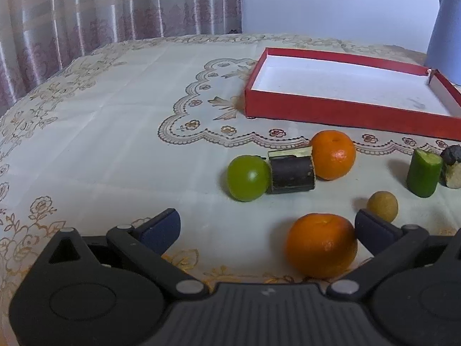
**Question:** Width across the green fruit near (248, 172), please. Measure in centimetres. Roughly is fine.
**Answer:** 3 centimetres

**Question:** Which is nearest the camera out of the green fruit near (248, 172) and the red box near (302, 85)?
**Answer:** the green fruit

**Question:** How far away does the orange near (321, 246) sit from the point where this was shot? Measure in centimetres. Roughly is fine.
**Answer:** 13 centimetres

